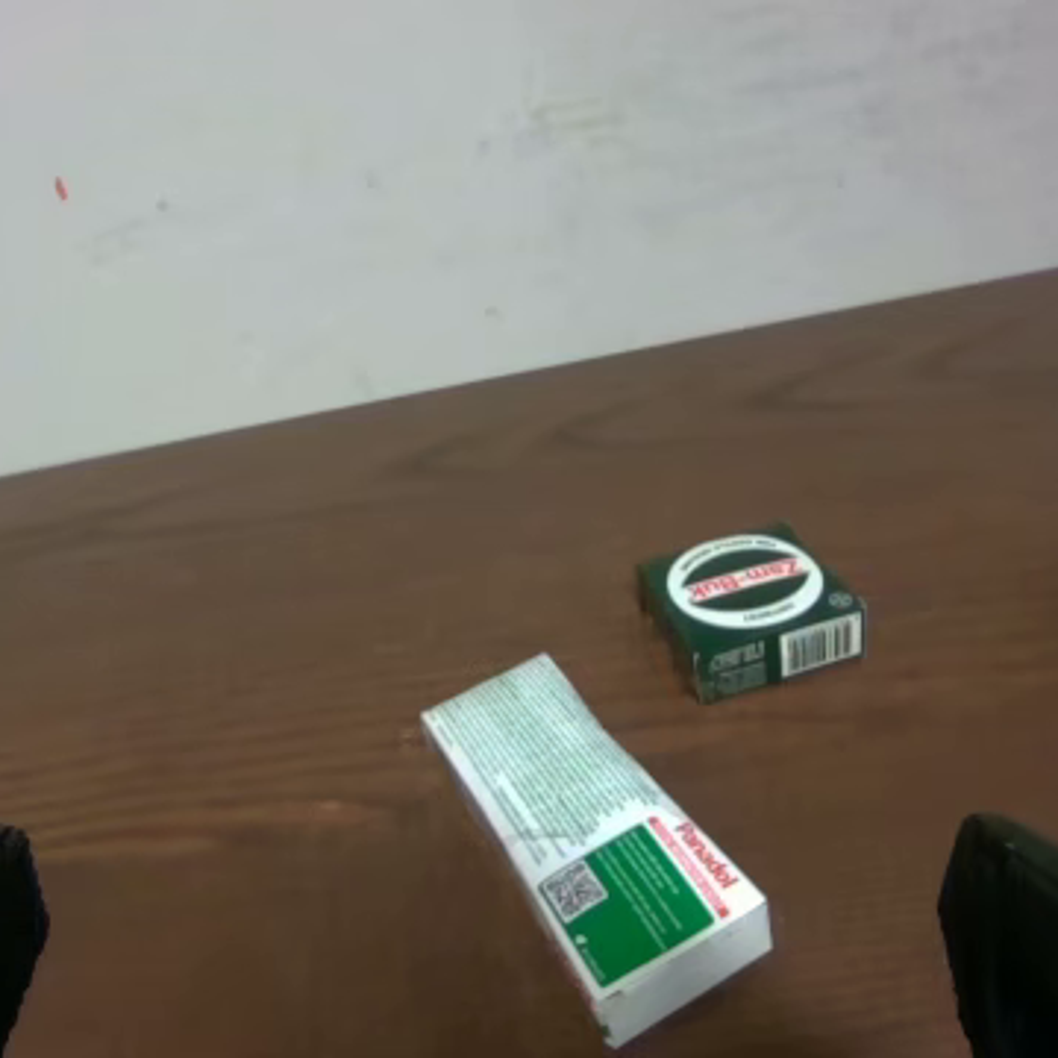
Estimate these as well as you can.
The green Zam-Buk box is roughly 6.4 centimetres across.
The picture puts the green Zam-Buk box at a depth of 33.5 centimetres.
